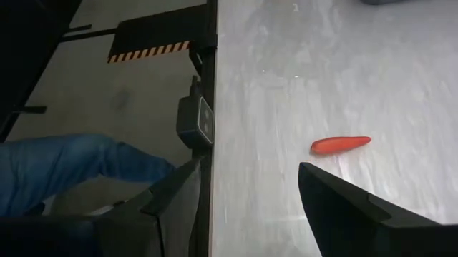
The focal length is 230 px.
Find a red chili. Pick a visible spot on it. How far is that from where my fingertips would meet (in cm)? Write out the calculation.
Where the fingertips would meet: at (252, 169), depth ≈ 10.9 cm
Red chili: at (341, 145), depth ≈ 23.3 cm
Forward = object depth - fingertip depth = 23.3 - 10.9 = 12.4 cm
Right of the fingertips ≈ 10.2 cm
Down from the fingertips ≈ -0.3 cm
Total distance = √(forward² + right² + down²) = √(12.4² + 10.2² + (-0.3)²) = 16.1 cm
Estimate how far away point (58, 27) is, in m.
1.981
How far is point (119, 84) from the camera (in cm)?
157.4
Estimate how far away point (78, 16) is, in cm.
212.4
